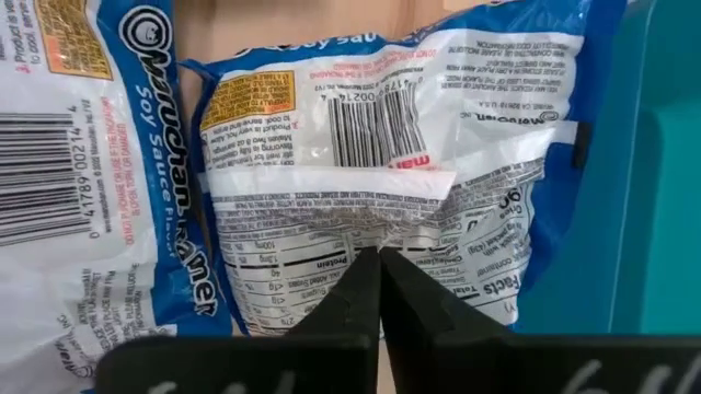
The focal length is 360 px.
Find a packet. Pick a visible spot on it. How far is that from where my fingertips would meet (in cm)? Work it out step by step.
Where the fingertips would meet: at (383, 259), depth ≈ 10.9 cm
Packet: at (383, 143), depth ≈ 10.1 cm
Ahead = object depth - fingertip depth = 10.1 - 10.9 = -0.8 cm
Right of the fingertips ≈ -0.1 cm
Down from the fingertips ≈ -3.4 cm
Total distance = √(ahead² + right² + down²) = √((-0.8)² + (-0.1)² + (-3.4)²) = 3.5 cm
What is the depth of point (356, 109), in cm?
10.2
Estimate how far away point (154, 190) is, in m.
0.104
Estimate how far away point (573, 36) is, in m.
0.100
